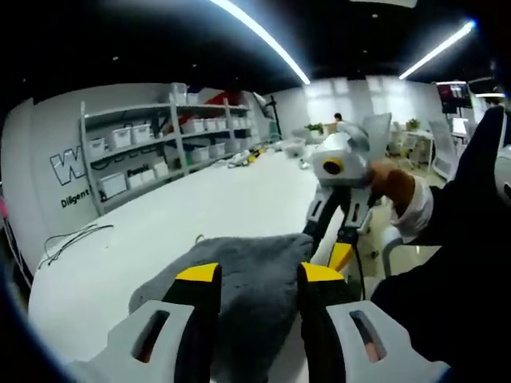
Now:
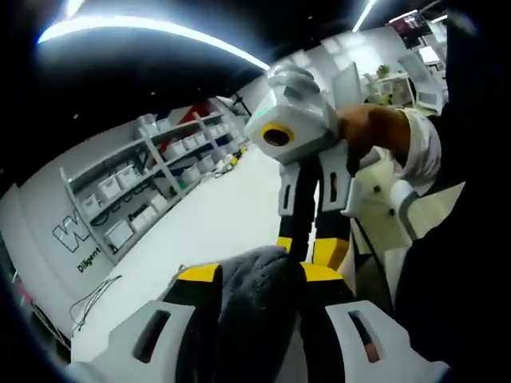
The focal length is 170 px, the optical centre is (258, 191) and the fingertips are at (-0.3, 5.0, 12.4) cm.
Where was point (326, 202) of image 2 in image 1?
[349, 220]
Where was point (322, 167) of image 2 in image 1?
[351, 197]
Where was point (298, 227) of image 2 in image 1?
[318, 231]
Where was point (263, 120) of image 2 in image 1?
[329, 154]
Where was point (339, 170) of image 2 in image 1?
[362, 203]
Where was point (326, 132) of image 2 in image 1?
[362, 177]
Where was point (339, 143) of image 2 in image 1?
[367, 186]
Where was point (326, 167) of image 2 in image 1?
[353, 198]
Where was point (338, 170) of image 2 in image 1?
[362, 203]
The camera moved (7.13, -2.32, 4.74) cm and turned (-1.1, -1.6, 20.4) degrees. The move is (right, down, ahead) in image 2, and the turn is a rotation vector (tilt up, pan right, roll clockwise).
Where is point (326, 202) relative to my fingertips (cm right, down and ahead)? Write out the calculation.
In image 1: (349, 220)
Lens distortion: too large to triangulate
Estimated depth ≈ 13.3 cm
Right of the camera ≈ 5.7 cm
Down from the camera ≈ 0.9 cm
Offset = (right, down, depth) − fingertips = (5.7, 0.9, 13.3) − (-0.3, 5.0, 12.4) = (6.0, -4.1, 0.9) cm
Would the fingertips close on that exact spot? no
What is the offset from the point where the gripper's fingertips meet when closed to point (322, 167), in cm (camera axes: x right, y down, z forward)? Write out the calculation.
In image 1: (351, 197)
Lens distortion: too large to triangulate
Estimated depth ≈ 14.7 cm
Right of the camera ≈ 5.8 cm
Down from the camera ≈ -2.2 cm
Offset = (right, down, depth) − fingertips = (5.8, -2.2, 14.7) − (-0.3, 5.0, 12.4) = (6.1, -7.2, 2.3) cm
Would the fingertips close on that exact spot? no
